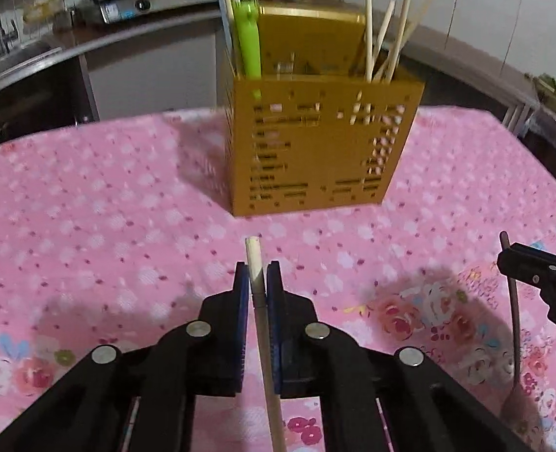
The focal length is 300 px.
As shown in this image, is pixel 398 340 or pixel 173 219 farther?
pixel 173 219

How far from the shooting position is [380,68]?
0.789 ft

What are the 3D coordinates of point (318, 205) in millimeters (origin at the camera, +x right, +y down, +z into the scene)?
(38, -19, 280)

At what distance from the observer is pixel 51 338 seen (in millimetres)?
166

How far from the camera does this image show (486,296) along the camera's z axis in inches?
9.15

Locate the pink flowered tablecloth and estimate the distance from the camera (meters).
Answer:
(70, 228), 0.230 meters

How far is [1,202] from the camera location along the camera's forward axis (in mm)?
235

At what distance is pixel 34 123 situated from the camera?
0.712m

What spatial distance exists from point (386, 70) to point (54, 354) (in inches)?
14.08

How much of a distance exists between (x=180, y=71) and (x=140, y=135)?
857mm

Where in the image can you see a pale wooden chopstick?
(254, 260)

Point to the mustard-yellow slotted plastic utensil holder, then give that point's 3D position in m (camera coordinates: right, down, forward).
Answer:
(320,139), at (0.033, -0.065, 0.223)

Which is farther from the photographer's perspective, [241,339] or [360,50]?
[360,50]

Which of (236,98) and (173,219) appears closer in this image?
(236,98)

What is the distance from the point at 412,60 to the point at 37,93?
129.2cm

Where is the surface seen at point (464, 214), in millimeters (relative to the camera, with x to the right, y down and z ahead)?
(212, -8, 298)

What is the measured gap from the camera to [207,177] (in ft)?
0.965

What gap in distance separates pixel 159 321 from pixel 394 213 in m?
0.235

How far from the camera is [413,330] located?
0.688 feet

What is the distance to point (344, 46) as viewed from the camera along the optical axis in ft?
0.780
